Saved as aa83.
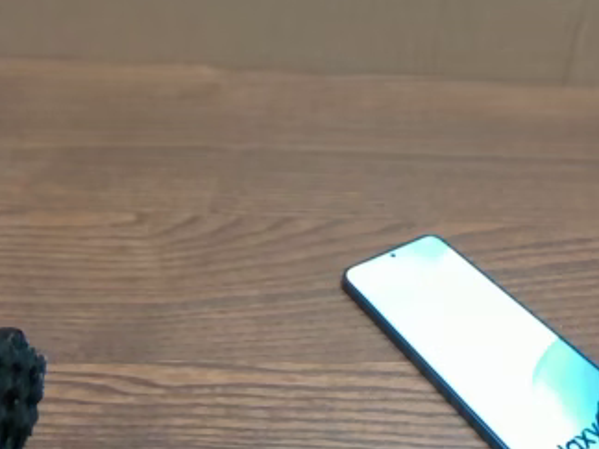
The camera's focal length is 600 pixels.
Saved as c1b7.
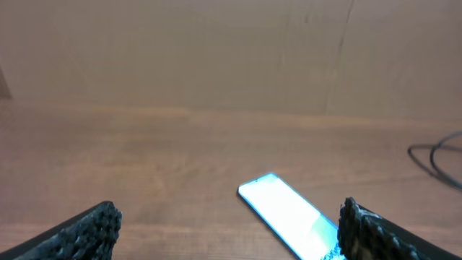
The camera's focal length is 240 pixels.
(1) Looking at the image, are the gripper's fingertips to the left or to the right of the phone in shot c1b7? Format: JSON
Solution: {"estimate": "left"}
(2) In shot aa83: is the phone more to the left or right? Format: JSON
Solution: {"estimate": "right"}
